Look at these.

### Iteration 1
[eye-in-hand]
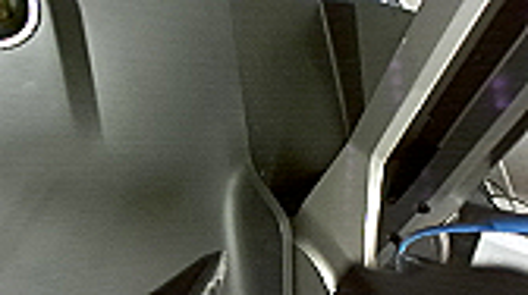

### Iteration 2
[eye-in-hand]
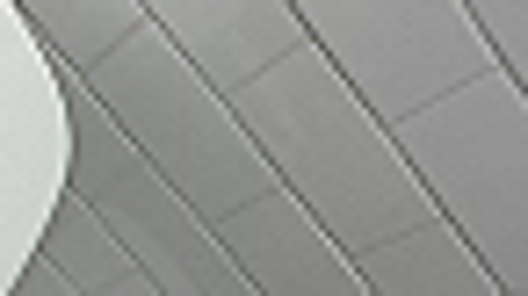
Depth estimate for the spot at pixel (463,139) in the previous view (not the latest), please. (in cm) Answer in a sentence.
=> From the lens, the spot at pixel (463,139) in the previous view (not the latest) is about 16.7 cm away.
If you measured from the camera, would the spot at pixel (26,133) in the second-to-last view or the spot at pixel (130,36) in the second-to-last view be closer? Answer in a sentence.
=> For the spot at pixel (26,133) in the second-to-last view versus the spot at pixel (130,36) in the second-to-last view, closer to the camera is the spot at pixel (26,133) in the second-to-last view.
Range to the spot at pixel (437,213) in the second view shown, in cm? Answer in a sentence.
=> Seen from the camera, the spot at pixel (437,213) in the second view shown lies at a depth of 46.2 cm.
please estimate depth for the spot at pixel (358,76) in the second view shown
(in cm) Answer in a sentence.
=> The depth of the spot at pixel (358,76) in the second view shown is 44.1 cm.
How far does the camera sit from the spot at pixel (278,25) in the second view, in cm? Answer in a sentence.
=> Along the camera's viewing axis, the spot at pixel (278,25) in the second view is 44.1 cm out.
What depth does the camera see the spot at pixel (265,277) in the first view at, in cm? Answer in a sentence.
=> Measured from the camera, the spot at pixel (265,277) in the first view is 25.5 cm away.
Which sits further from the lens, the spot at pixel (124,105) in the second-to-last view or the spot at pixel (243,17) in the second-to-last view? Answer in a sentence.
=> Looking at the spot at pixel (243,17) in the second-to-last view and the spot at pixel (124,105) in the second-to-last view, the one further back is the spot at pixel (243,17) in the second-to-last view.
